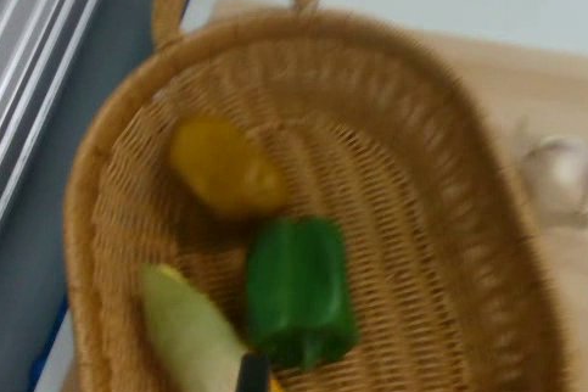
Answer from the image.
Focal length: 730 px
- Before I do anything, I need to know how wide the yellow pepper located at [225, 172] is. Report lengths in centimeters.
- I'd estimate 5.4cm.
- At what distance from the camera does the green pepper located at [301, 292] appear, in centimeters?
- Maybe 41.6cm.
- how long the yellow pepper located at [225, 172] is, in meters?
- Best guess, 0.085m.
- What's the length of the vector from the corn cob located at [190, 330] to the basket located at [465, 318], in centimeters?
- Just about 16.8cm.
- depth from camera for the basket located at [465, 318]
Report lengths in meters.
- I'd say 0.455m.
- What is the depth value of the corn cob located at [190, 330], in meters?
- Roughly 0.422m.
